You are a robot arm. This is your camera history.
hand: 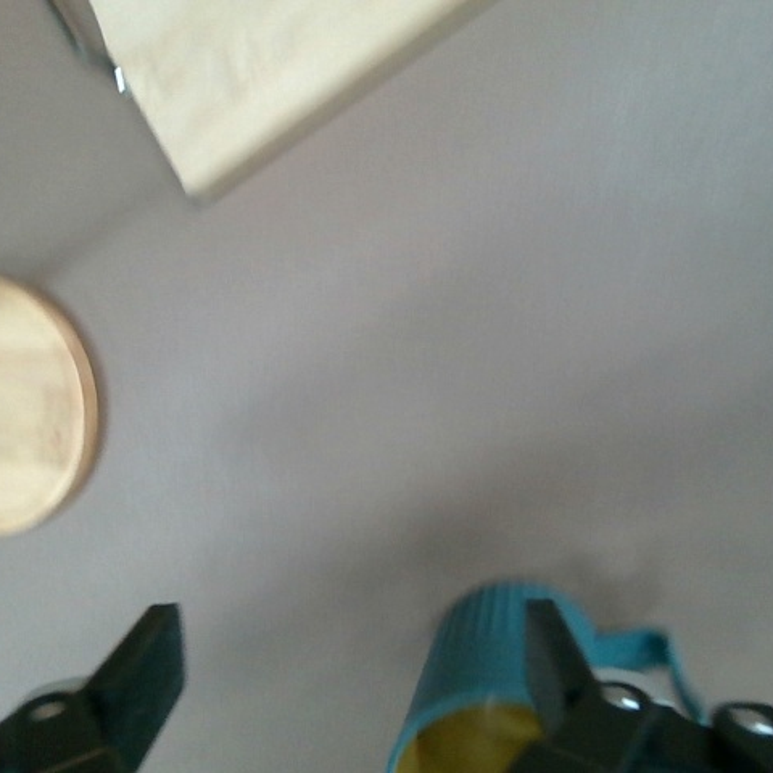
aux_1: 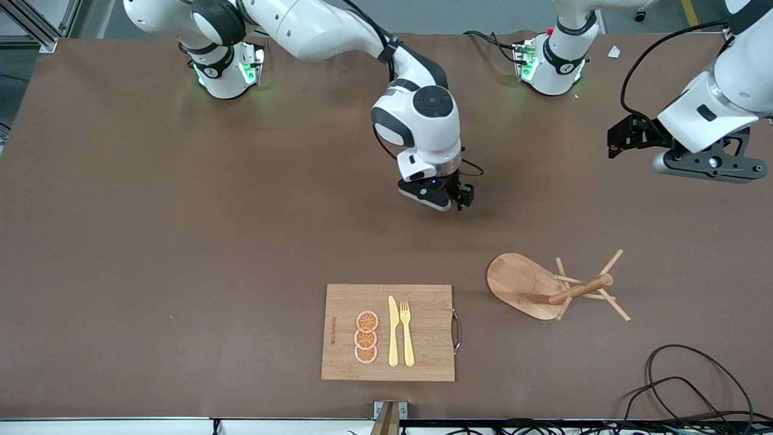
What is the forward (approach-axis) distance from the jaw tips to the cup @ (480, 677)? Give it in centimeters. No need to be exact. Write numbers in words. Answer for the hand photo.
Four centimetres.
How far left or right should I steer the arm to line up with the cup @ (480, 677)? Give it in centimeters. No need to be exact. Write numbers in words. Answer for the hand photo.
Four centimetres right.
